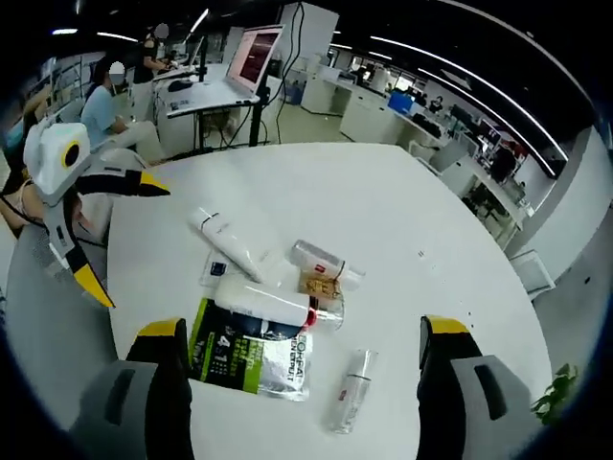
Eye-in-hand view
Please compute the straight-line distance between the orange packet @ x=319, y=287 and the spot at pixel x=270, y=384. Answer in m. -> 0.154 m.
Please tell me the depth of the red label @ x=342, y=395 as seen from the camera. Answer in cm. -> 18.8 cm.
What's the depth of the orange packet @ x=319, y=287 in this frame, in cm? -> 28.5 cm.
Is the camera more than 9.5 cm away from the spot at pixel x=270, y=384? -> Yes.
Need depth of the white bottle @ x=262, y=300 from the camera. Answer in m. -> 0.228 m.
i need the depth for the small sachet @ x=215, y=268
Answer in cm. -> 27.9 cm.
